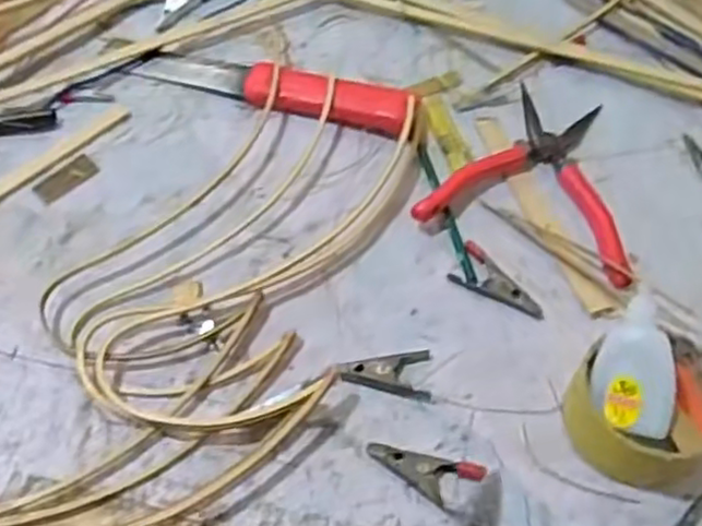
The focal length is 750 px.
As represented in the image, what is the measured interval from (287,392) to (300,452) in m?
0.04

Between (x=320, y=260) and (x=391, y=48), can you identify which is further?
(x=391, y=48)

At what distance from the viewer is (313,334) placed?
0.49 meters

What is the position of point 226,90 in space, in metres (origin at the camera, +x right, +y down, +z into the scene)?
(-0.102, -0.142, 0.607)

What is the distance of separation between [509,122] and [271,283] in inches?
9.33

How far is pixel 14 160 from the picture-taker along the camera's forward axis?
22.07 inches

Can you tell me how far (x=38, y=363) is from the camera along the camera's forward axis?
0.47 metres

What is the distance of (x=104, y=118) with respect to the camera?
592 millimetres

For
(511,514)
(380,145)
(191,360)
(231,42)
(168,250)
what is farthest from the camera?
(231,42)

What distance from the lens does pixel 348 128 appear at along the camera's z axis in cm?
59.7

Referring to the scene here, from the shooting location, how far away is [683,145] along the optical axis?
1.942 feet

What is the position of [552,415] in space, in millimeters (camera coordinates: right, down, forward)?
(123, 93, 464)

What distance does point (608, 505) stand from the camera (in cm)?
43.6

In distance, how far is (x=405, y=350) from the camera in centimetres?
48.6

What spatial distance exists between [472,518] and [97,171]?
387 mm

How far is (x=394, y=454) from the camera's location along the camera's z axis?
441 millimetres

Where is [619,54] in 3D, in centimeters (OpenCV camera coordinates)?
(22.9, -17.9, 65.3)

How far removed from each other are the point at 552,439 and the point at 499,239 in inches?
5.80

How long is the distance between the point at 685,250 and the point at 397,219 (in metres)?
0.20

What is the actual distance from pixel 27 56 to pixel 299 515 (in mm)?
455

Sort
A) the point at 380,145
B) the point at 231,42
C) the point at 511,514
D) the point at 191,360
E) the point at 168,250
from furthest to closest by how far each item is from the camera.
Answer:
the point at 231,42, the point at 380,145, the point at 168,250, the point at 191,360, the point at 511,514

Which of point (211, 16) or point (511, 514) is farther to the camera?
point (211, 16)

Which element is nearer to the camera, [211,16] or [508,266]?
[508,266]
